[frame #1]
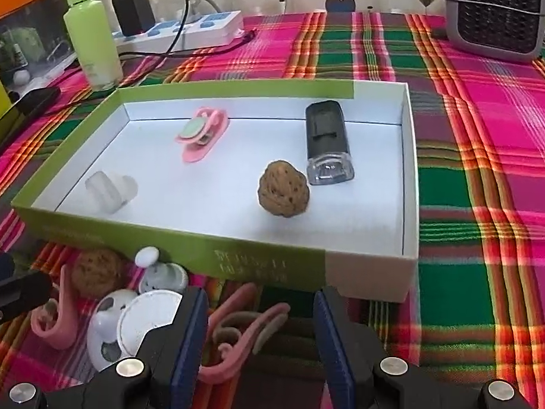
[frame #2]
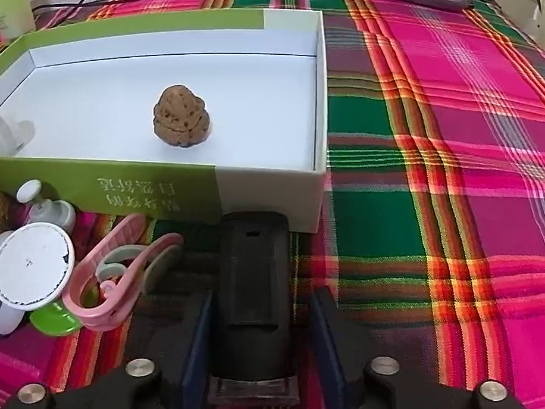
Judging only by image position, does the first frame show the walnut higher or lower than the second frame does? lower
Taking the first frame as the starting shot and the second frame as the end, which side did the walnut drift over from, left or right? right
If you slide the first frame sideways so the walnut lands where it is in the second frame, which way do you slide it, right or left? left
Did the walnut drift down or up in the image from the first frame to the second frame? up
